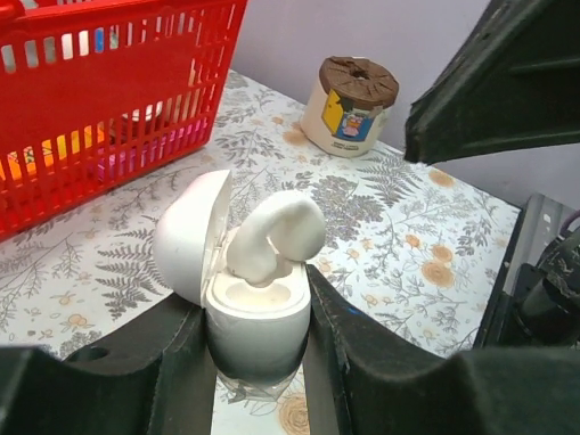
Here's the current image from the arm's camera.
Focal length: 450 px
Input: Please determine whether point (x=49, y=279) is closer to the camera than point (x=38, y=404). Reply YES or NO.
Output: NO
Input: Work out which of point (x=368, y=8) and point (x=528, y=116) is closer to the camera. Tell me briefly.
Output: point (x=528, y=116)
Input: Tell me if point (x=2, y=149) is beyond 50 cm from the camera. Reply YES or NO.
Output: NO
Input: If I'm looking through this camera, how far away is point (x=328, y=125)? No need to be exact. Tell me briefly.
Output: It's about 67 cm away.
Input: What's the range from the camera to point (x=466, y=161)? No need to be exact. Tell me briefly.
Output: Close to 76 cm.
